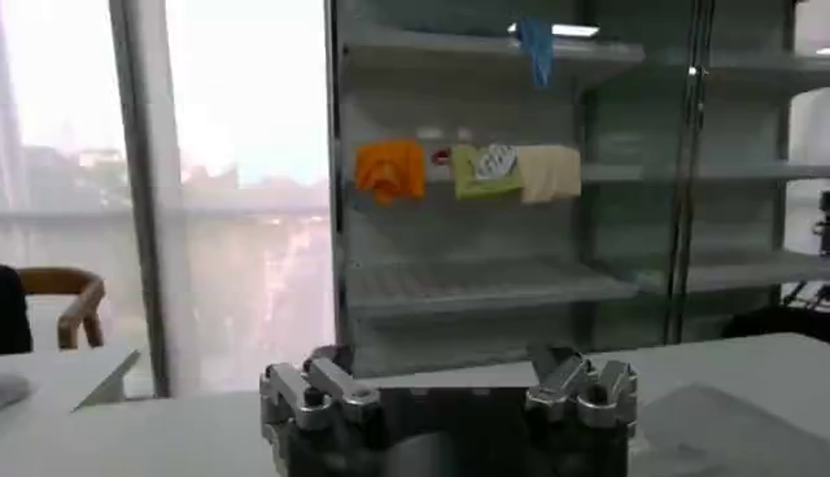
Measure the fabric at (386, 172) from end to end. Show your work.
Physical size ~ 17.7 cm
Edge pixels: (355, 174), (422, 170)
Apparent size = sqrt((422 - 355)**2 + (174 - 170)**2) = 67 px
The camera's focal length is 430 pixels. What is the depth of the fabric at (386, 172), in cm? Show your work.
Depth = focal length * physical size / apparent size = 430 * 17.7 / 67 = 113.6 cm
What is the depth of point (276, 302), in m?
1.715
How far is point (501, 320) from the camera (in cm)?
163.1
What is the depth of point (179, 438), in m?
0.486
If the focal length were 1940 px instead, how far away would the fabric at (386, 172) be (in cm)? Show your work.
Depth = focal length * physical size / apparent size = 1940 * 17.7 / 67 = 512.5 cm
